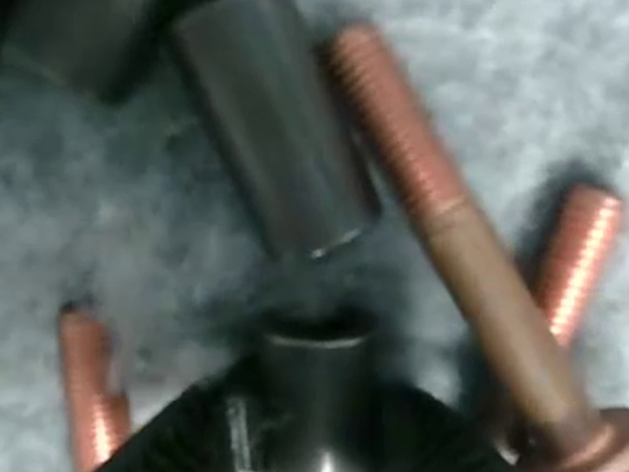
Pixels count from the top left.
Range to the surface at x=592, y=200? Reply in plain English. The depth is 10.1 cm.
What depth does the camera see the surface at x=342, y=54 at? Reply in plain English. It's about 9.7 cm away.
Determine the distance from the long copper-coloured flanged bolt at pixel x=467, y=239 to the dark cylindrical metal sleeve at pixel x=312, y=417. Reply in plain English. Approximately 3.4 cm.
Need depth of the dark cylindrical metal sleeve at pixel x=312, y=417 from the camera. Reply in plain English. The depth is 10.5 cm.
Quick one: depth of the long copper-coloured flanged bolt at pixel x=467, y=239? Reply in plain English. Somewhere near 9.9 cm.
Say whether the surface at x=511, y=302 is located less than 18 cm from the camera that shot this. yes
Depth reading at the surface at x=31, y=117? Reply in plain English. It's about 11.0 cm away.
